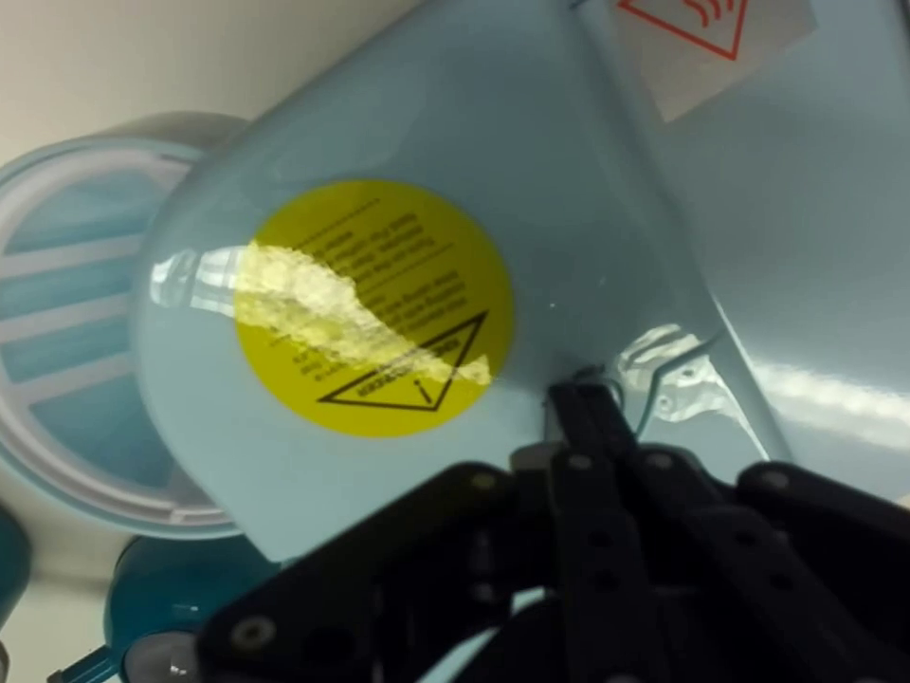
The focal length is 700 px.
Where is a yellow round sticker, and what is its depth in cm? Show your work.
Pixel: (373, 304)
Opposite edges: (235, 308), (512, 308)
Apparent span = 512 - 235 = 277 px
Real span: about 6.4 cm
Distance = focal length * real span / apparent span = 700 * 6.4 / 277 = 16.2 cm
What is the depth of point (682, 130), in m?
0.150
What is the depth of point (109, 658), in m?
0.409
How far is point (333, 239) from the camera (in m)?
0.153
